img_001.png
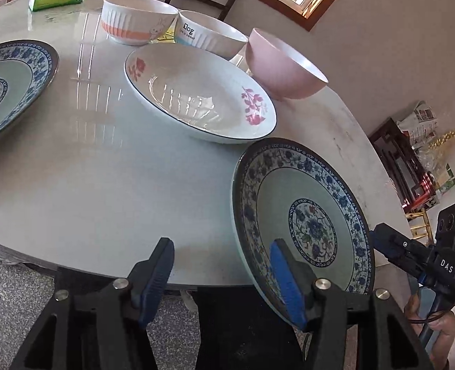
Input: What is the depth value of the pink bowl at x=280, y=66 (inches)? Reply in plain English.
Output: That's 9.9 inches.
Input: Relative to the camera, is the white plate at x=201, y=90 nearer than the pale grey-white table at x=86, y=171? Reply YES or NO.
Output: NO
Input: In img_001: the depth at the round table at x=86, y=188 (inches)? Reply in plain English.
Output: It's roughly 4.5 inches from the lens.
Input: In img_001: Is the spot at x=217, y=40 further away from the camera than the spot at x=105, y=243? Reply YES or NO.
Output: YES
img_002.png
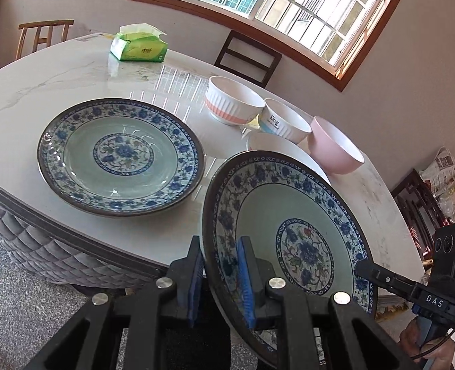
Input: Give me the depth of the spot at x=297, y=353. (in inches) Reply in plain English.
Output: I'd say 1.7 inches.
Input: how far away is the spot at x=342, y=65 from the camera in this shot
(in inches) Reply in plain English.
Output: It's roughly 45.4 inches from the lens.
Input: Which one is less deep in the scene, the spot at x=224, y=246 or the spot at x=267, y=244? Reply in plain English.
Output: The spot at x=224, y=246, I think.
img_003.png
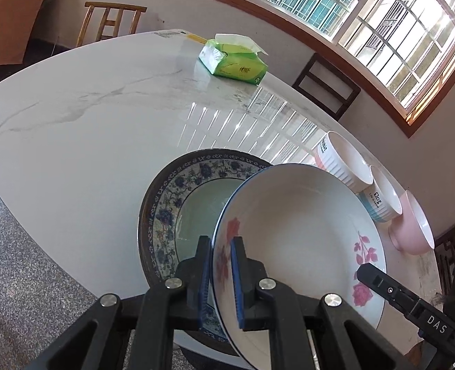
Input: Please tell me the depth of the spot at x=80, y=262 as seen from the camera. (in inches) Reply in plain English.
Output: Estimated at 4.9 inches.
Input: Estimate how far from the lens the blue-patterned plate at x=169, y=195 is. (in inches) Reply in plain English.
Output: Maybe 6.6 inches.
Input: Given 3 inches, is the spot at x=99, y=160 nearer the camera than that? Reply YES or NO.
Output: NO
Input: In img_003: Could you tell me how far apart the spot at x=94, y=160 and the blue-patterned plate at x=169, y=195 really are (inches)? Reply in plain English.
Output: It comes to 3.5 inches.
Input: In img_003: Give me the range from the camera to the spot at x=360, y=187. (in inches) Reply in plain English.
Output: Close to 11.2 inches.
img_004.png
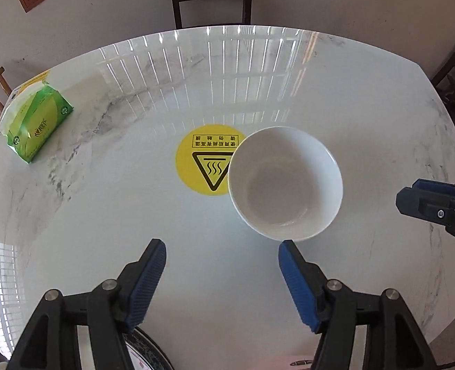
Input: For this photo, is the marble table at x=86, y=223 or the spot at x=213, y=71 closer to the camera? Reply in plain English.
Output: That's the marble table at x=86, y=223.
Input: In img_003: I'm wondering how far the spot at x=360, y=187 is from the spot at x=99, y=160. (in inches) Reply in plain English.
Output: About 13.7 inches, straight-line.
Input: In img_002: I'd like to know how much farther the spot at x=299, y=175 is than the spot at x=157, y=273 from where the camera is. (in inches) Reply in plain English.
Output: About 1.7 inches.
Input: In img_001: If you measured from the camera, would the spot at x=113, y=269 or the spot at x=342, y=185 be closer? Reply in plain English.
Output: The spot at x=113, y=269 sits closer.
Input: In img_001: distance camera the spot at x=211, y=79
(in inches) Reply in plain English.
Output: The camera is 10.0 inches from the spot at x=211, y=79.
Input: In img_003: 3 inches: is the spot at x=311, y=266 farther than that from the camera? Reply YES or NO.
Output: YES
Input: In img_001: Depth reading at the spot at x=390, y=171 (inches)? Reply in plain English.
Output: I'd say 75.7 inches.
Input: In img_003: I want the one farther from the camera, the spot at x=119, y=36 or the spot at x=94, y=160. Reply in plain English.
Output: The spot at x=119, y=36 is deeper.
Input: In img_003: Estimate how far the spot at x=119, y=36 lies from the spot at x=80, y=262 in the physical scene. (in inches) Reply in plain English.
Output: Straight line: 58.2 inches.
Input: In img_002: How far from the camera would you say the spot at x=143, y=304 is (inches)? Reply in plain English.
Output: Maybe 2.4 inches.
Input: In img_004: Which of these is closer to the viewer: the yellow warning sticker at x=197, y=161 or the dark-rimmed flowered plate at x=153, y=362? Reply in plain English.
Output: Looks like the dark-rimmed flowered plate.
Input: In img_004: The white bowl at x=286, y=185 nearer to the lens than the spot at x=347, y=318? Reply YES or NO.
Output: NO
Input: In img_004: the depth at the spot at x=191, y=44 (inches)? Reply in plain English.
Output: 13.5 inches, roughly.
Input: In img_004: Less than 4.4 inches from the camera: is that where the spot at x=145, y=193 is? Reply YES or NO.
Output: NO
